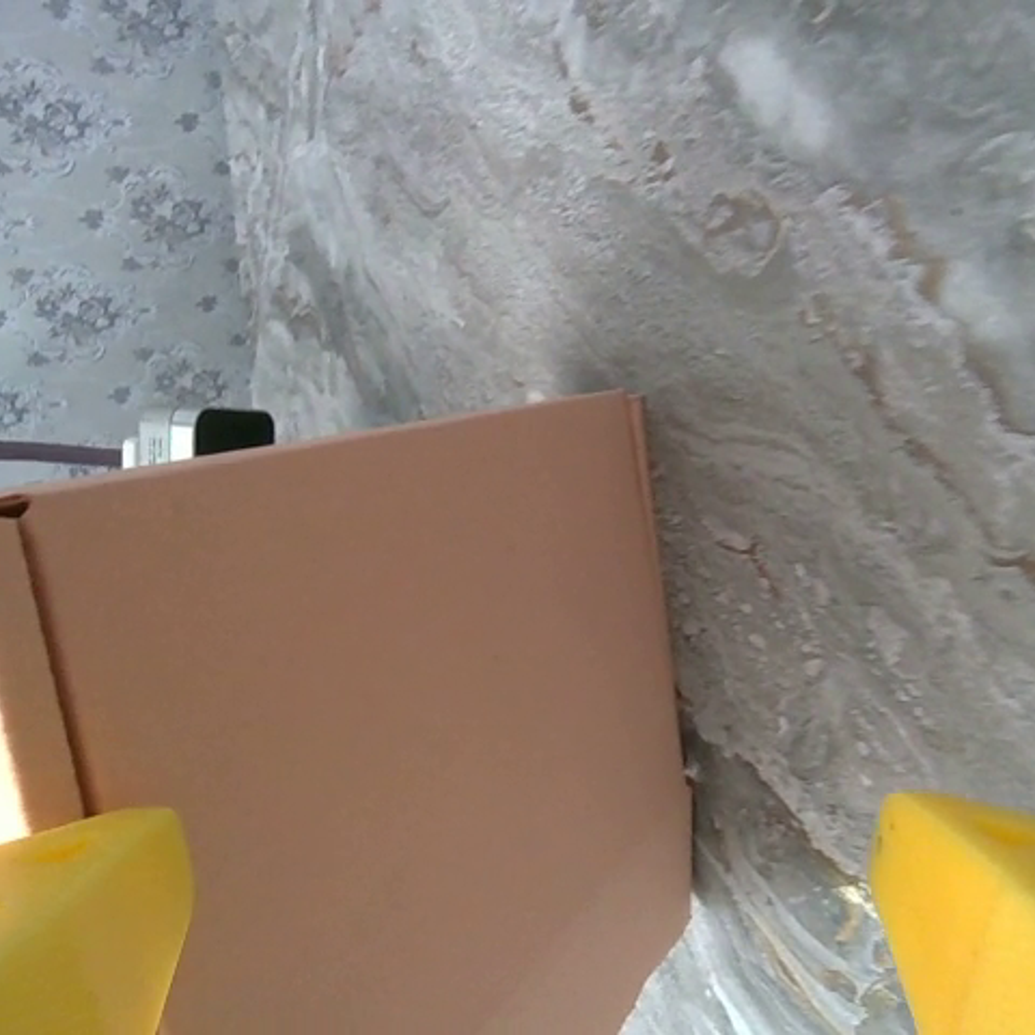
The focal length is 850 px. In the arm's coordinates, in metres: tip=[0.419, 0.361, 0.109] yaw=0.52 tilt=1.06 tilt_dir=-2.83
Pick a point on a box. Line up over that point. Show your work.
Box: at (324, 712)
Spot straight below the gripper: (1012, 655)
Error right in the image: about -0.035 m
Error up in the image: about 0.003 m
Image right, in the arm's axes = (cos(yaw), sin(yaw)) = (cos(0.52), sin(0.52)) = (0.868, 0.497)
Image up, in the arm's axes = (-sin(yaw), cos(yaw)) = (-0.497, 0.868)
Move = error right * image right + error up * image up = -0.035 * (0.868, 0.497) + 0.003 * (-0.497, 0.868) = (-0.032, -0.015) m
New position = tip + move = (0.419, 0.361) + (-0.032, -0.015) = (0.387, 0.346) m
Distance to move = sqrt((-0.032)^2 + (-0.015)^2) = 0.035 m
Lined up before moving (within 0.02 m)? 0.035 >= 0.02, so no
